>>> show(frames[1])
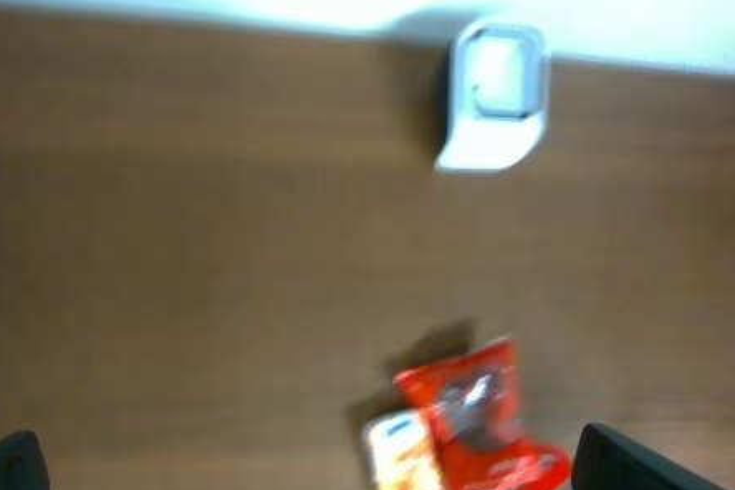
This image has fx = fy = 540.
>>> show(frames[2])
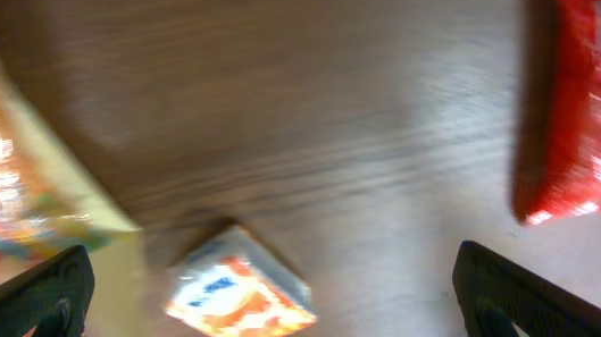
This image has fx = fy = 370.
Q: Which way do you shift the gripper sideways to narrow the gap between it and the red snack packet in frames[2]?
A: right
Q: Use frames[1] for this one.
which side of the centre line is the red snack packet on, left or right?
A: right
